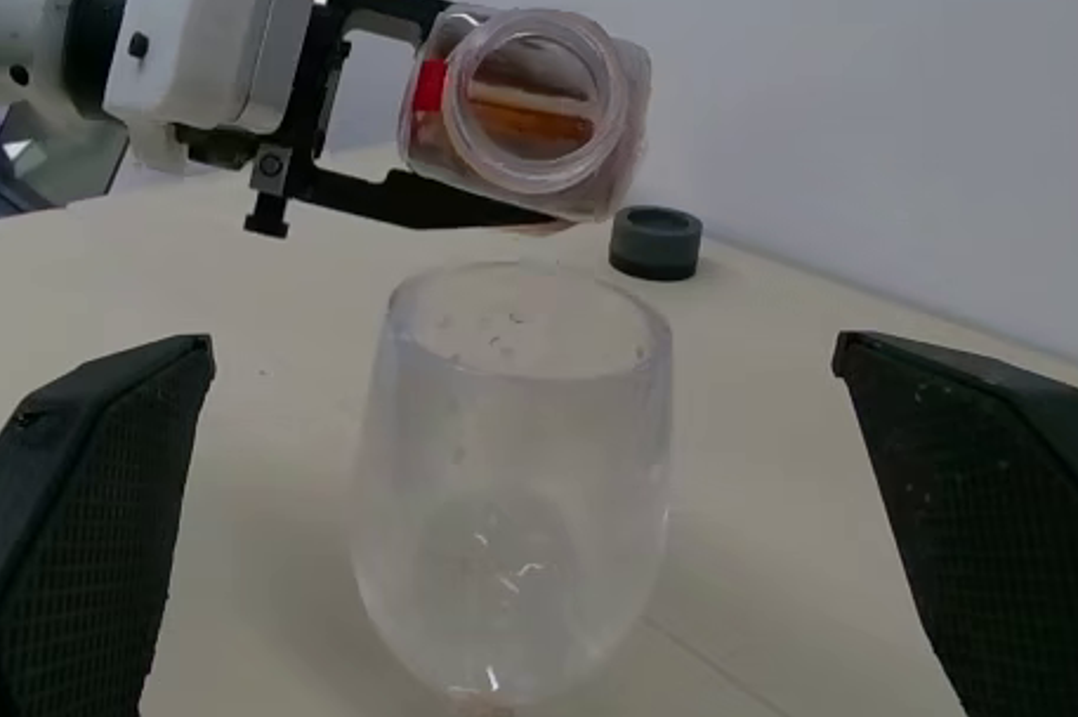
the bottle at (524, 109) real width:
5.6cm.
